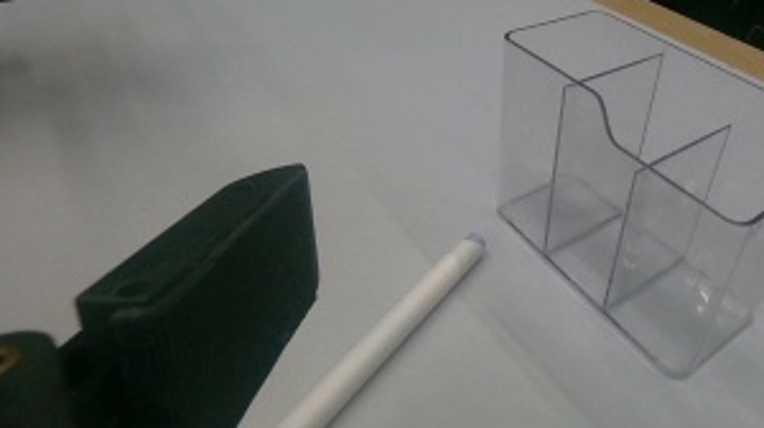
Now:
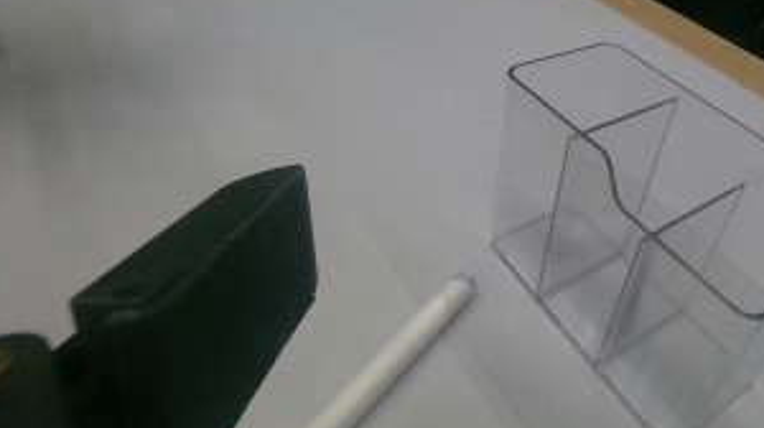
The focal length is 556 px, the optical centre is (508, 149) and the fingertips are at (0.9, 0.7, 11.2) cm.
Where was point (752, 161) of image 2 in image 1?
[738, 101]
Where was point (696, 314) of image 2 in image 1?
[695, 258]
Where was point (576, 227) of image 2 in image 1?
[578, 193]
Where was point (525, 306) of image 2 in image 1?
[533, 264]
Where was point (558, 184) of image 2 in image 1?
[557, 138]
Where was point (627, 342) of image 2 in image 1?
[631, 288]
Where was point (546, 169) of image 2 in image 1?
[544, 121]
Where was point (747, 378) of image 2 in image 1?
[745, 306]
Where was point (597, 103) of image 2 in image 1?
[589, 58]
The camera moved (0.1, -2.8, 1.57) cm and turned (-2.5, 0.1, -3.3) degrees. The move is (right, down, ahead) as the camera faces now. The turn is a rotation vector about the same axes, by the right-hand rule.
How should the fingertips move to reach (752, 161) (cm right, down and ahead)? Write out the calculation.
Match in image 1: (738, 101)
Lens distortion: small
Without the rotation = (738, 101) rotated by (2.5, -0.1, 3.3) degrees = (741, 90)
Disparity in y = 90 - 161 = -71 px
Pixels from centre = 90 - 149 = -59 px
Depth = (focal length * move down - pixels from centre * move ahead) / disparity = (556 * (-2.8) - (-59) * 1.57) / (-71) = (-1556.8 - (-92.63)) / (-71) = -1464.17 / (-71) = 20.6 cm
Right of the camera = (x - centre x) * depth / focal length = (752 - 508) * 20.6 / 556 = 9.0 cm
Down from the camera = (y - centre y) * depth / focal length = (161 - 149) * 20.6 / 556 = 0.4 cm
From the fingertips = (right, down, depth) - fingertips = (9.0, 0.4, 20.6) - (0.9, 0.7, 11.2) = (8.1, -0.3, 9.4) cm
Between the fingers? no
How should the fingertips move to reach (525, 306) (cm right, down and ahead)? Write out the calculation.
Match in image 1: (533, 264)
Lens distortion: small
Without the rotation = (533, 264) rotated by (2.5, -0.1, 3.3) degrees = (526, 240)
Disparity in y = 240 - 306 = -66 px
Pixels from centre = 240 - 149 = 91 px
Depth = (focal length * move down - pixels from centre * move ahead) / disparity = (556 * (-2.8) - 91 * 1.57) / (-66) = (-1556.8 - 142.87) / (-66) = -1699.67 / (-66) = 25.8 cm
Right of the camera = (x - centre x) * depth / focal length = (525 - 508) * 25.8 / 556 = 0.8 cm
Down from the camera = (y - centre y) * depth / focal length = (306 - 149) * 25.8 / 556 = 7.3 cm
From the fingertips = (right, down, depth) - fingertips = (0.8, 7.3, 25.8) - (0.9, 0.7, 11.2) = (-0.1, 6.6, 14.6) cm
Between the fingers? no
